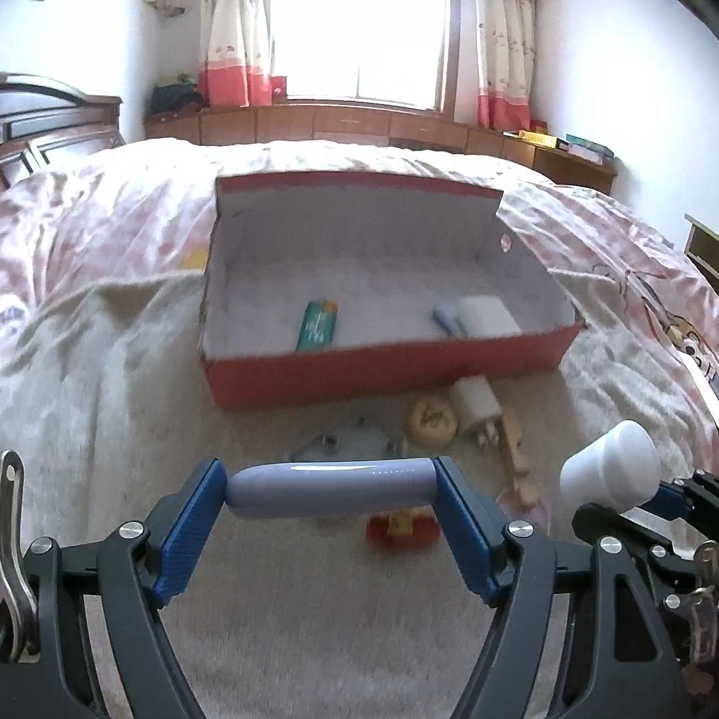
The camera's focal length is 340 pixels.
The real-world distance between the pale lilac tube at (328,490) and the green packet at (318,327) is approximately 15.4 cm.
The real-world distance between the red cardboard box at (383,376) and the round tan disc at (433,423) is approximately 4.2 cm.
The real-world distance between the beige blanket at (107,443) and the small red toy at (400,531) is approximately 17.9 cm.
